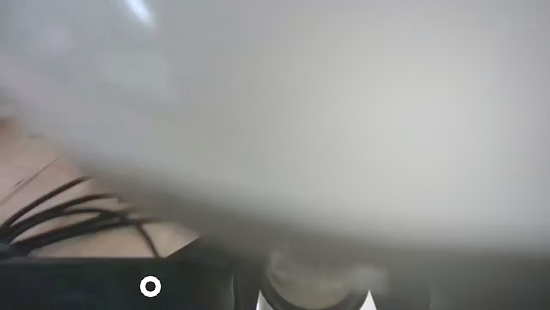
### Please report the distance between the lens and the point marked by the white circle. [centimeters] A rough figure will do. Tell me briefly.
Estimated at 4 centimeters.

